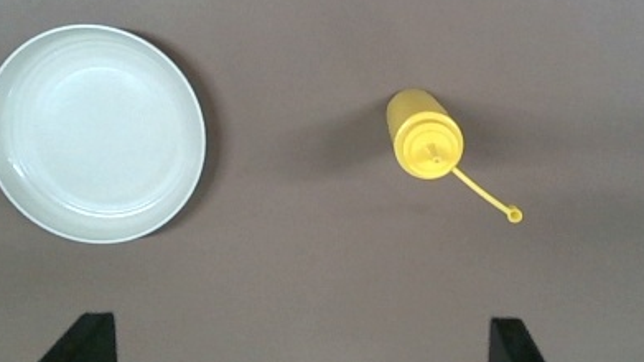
[request] Looking at the image, is the yellow squeeze bottle situated on the gripper's left or right? Tell me briefly.
[reply] Right, that's it.
[request] How far is the yellow squeeze bottle from me, looking through this camera? Tell me briefly.
[reply] Maybe 43.4 cm.
